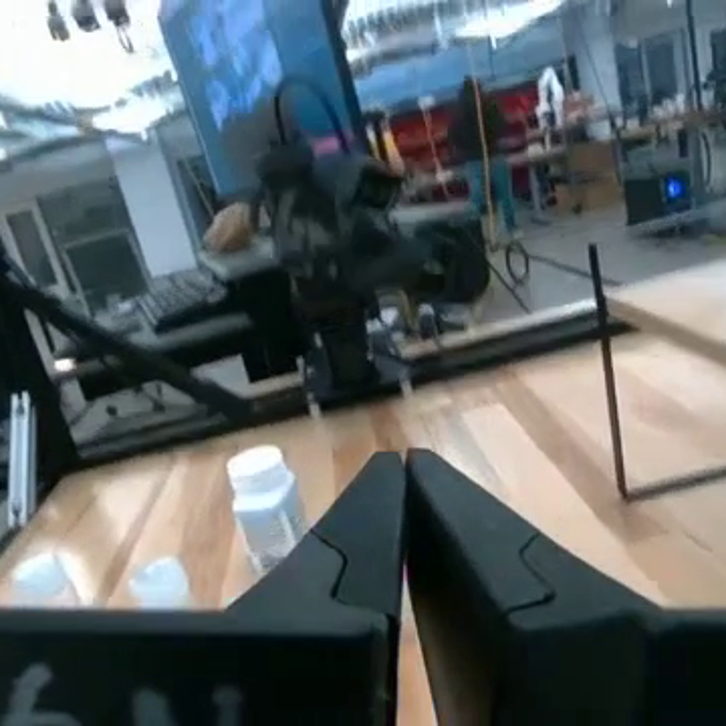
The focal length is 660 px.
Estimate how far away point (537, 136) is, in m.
3.59
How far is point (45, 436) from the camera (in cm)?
76.8
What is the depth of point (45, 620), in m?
0.04
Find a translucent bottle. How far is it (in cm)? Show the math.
Pixel: (269, 521)
Edges: (237, 515), (299, 498)
Apparent size = √((299 - 237)² + (515 - 498)²) = 64 px
Physical size ≈ 4.4 cm
Depth = focal length × physical size / apparent size = 660 × 4.4 / 64 = 45.4 cm
